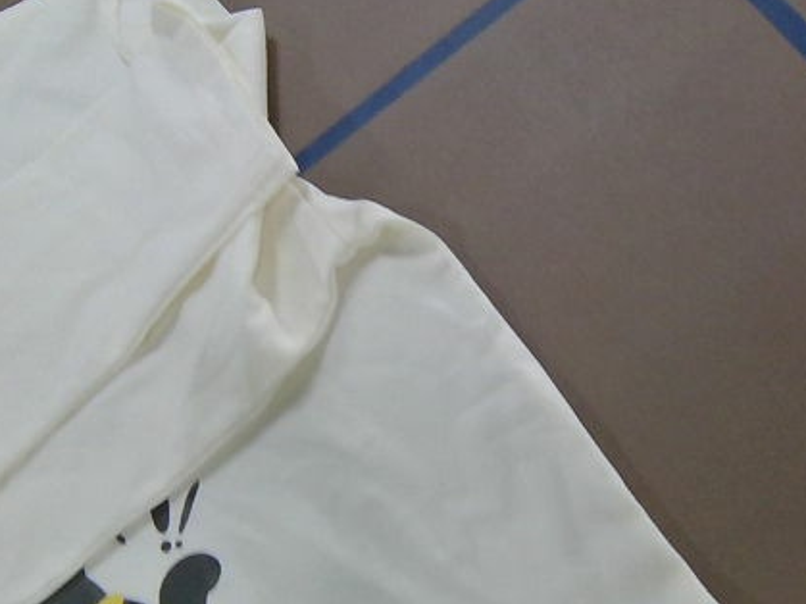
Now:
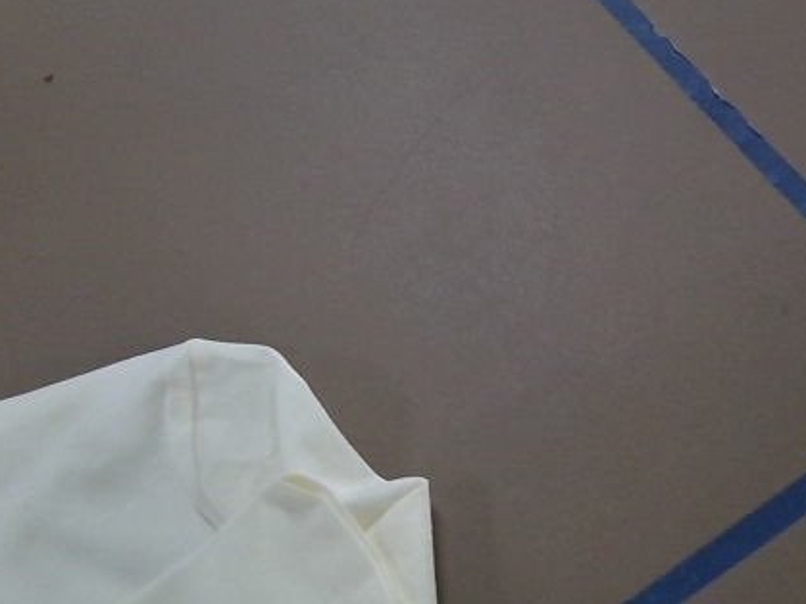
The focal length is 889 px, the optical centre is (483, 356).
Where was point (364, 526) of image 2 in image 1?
[218, 40]
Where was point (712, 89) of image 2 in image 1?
out of view
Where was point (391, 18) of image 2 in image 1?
out of view
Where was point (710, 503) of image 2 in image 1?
[457, 3]
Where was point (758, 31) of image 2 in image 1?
out of view
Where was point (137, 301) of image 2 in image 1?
out of view
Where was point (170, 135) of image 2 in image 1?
out of view
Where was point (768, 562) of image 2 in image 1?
[491, 36]
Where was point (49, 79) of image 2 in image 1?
out of view
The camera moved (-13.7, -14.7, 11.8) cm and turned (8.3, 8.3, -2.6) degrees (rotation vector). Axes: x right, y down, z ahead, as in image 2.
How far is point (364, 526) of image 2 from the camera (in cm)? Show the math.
Match in image 1: (218, 40)
Lens distortion: small
Corrected for the turn = (218, 40) rotated by (-8.3, -8.3, 2.6) degrees = (97, 152)
Shift in y = 152 - 526 = -374 px
Pixels from centre = 152 - 356 = -204 px
Depth = (focal length * move down - pixels from centre * move ahead) / shift = (889 * (-14.7) - (-204) * 11.8) / (-374) = (-13068.3 - (-2407.2)) / (-374) = -10661.1 / (-374) = 28.5 cm
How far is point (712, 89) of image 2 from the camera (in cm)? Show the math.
Match in image 1: out of view, so can't triangulate
Depth ≈ 34.2 cm
